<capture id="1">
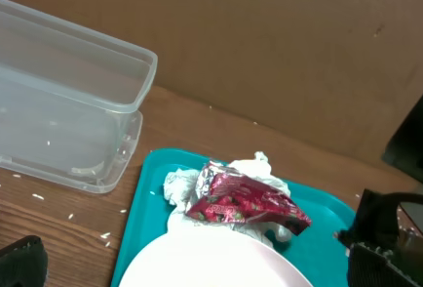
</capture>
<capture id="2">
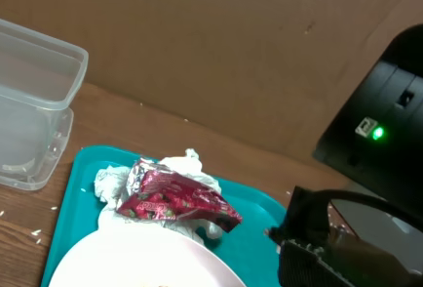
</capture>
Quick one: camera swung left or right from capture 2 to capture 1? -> left
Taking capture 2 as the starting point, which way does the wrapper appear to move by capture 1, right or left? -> right
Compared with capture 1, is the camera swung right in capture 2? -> yes
